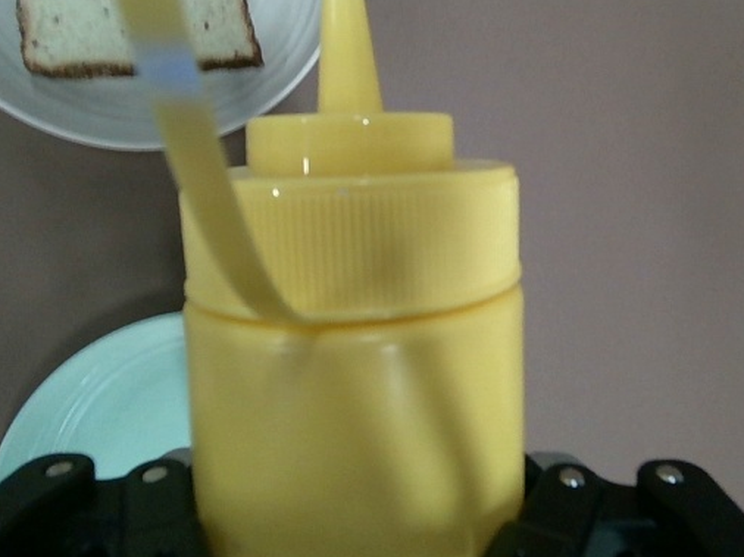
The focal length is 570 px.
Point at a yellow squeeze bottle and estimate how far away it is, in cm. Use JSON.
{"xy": [358, 423], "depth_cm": 8.1}
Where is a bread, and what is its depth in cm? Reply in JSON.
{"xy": [74, 37], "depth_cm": 26.9}
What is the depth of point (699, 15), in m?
0.356
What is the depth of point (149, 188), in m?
0.294
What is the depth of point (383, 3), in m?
0.314
